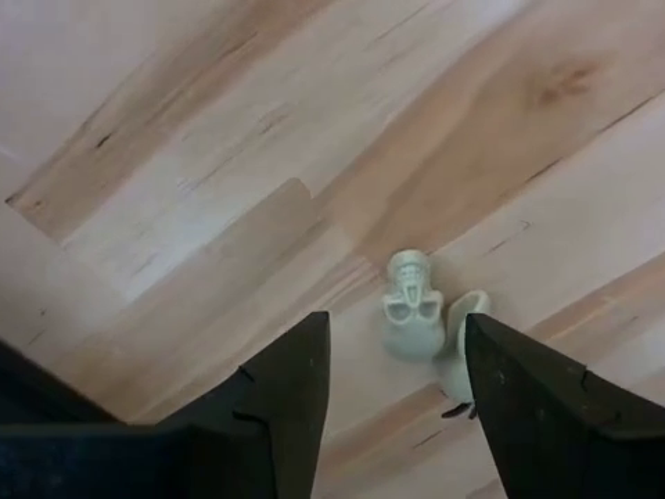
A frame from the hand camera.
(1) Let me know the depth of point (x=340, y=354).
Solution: 6.0 inches
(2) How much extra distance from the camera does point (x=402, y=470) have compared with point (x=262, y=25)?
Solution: 3.0 inches
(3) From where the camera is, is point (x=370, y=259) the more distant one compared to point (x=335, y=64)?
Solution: yes
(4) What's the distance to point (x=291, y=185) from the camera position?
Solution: 4.9 inches
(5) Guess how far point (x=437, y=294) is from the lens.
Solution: 5.0 inches
